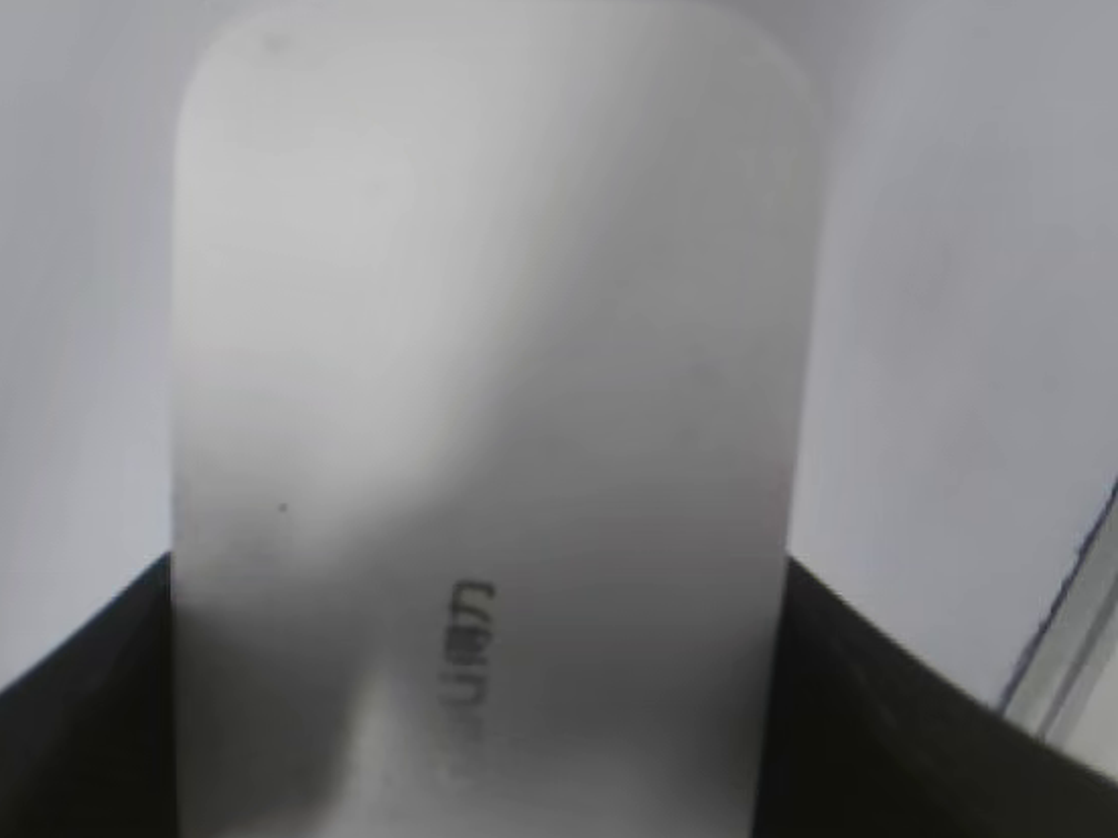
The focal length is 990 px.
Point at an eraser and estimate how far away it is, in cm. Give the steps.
Location: (479, 461)
Endpoints: (175, 459), (794, 459)
Size in pixels = 794 - 175 = 619 px
Physical size ≈ 6.0 cm
Depth = focal length · physical size / size in pixels = 990 · 6.0 / 619 = 9.6 cm
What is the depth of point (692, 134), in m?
0.091
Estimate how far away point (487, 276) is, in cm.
9.2
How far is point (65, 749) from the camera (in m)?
0.076
